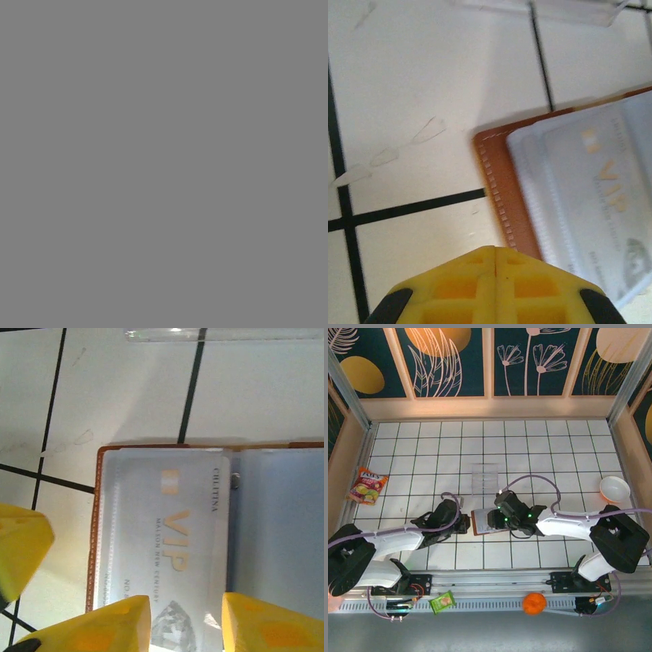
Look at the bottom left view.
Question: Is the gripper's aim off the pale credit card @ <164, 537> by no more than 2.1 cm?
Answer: Yes.

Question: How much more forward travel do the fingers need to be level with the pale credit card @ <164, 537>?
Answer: 0.039 m.

